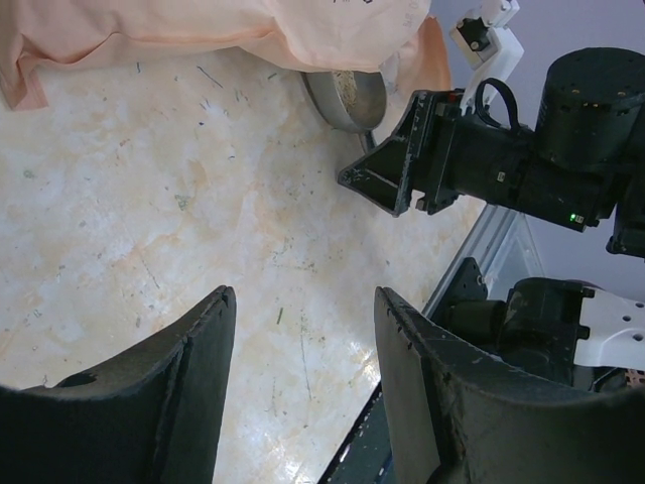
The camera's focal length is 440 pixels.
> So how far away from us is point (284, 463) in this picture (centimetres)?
35.6 cm
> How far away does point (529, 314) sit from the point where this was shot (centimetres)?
45.0 cm
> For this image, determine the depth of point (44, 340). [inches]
9.4 in
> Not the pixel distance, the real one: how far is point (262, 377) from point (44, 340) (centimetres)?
16.2 cm
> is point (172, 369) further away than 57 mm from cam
Yes
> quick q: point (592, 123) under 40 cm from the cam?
Yes
